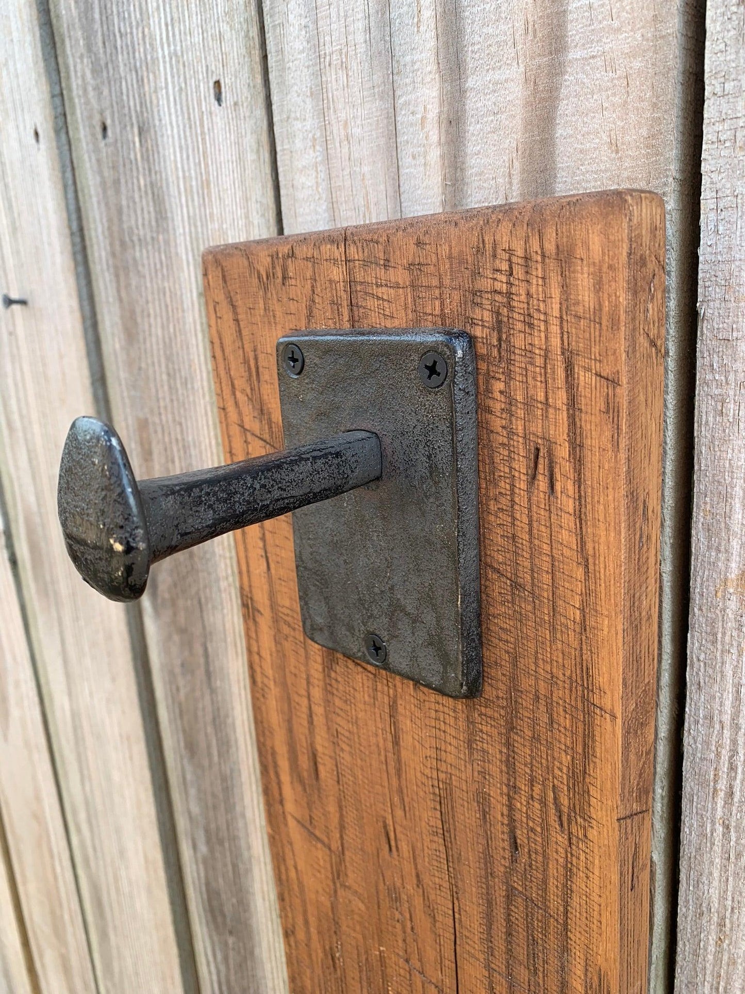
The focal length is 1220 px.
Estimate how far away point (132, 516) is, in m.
0.255
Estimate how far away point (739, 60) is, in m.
0.258
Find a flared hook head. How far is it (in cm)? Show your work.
Pixel: (102, 511)
Edges: (82, 418), (122, 599)
Size in the image = sqrt((122 - 82)^2 + (599 - 418)^2) = 185 px
Real size ≈ 3.9 cm
Depth = focal length * real size / size in the image = 1220 * 3.9 / 185 = 25.7 cm
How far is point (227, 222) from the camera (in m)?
0.371
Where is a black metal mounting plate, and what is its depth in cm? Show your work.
Pixel: (402, 516)
Edges: (369, 331), (420, 683)
Size in the image = sqrt((420 - 369)^2 + (683 - 331)^2) = 356 px
Real size ≈ 8.8 cm
Depth = focal length * real size / size in the image = 1220 * 8.8 / 356 = 30.2 cm
